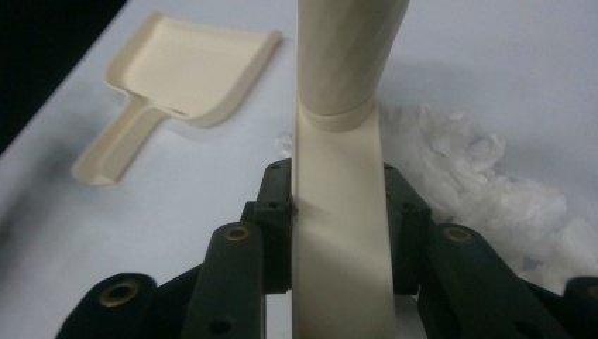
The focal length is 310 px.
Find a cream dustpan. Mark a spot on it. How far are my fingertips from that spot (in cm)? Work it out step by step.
Where the fingertips would meet: pixel (322, 187), depth ≈ 11.2 cm
Cream dustpan: pixel (185, 67), depth ≈ 28.8 cm
Ahead = object depth - fingertip depth = 28.8 - 11.2 = 17.6 cm
Right of the fingertips ≈ -11.5 cm
Down from the fingertips ≈ -10.3 cm
Straight-line distance = √(ahead² + right² + down²) = √(17.6² + (-11.5)² + (-10.3)²) = 23.4 cm
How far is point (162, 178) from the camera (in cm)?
24.2
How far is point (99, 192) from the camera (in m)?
0.26
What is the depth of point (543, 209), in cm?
14.5
